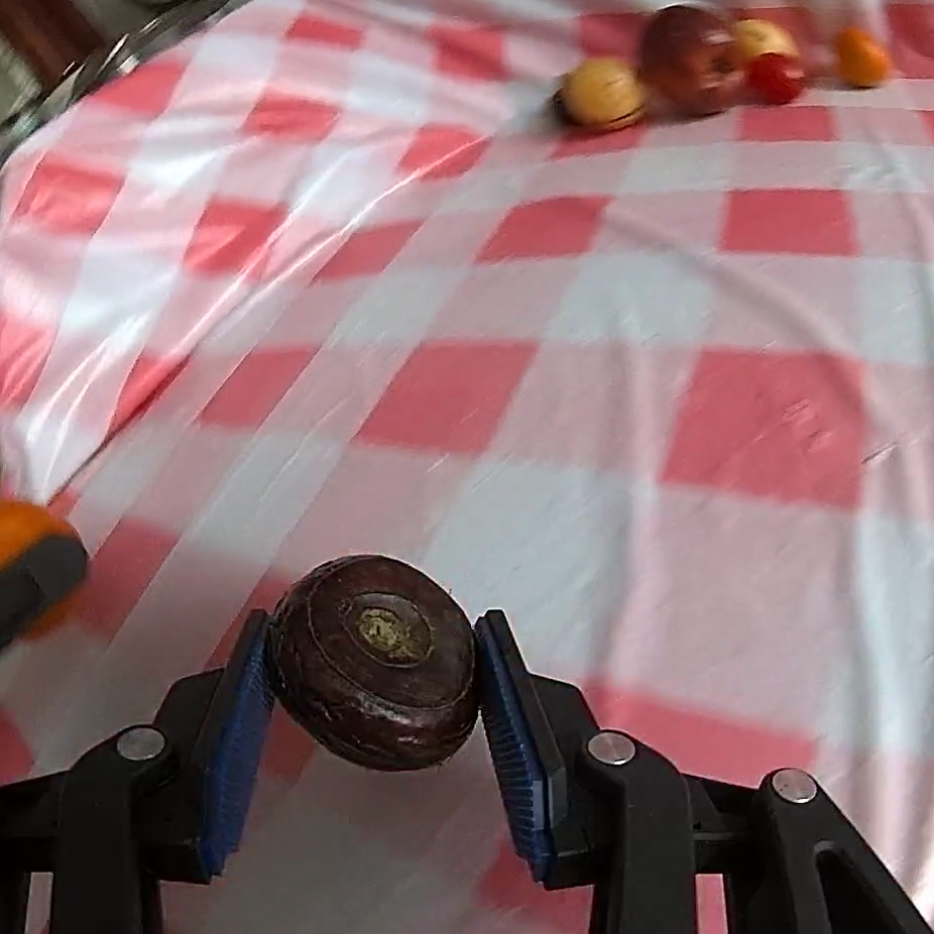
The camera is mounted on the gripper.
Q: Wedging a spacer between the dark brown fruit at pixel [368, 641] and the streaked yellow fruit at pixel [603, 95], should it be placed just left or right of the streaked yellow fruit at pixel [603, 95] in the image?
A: left
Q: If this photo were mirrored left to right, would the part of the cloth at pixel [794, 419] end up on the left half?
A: yes
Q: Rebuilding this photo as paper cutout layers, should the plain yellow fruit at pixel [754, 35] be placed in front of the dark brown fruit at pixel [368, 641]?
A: no
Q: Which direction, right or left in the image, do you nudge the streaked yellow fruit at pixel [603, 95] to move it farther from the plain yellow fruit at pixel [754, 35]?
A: left
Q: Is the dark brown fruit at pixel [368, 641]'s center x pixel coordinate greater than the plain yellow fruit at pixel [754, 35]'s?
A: no
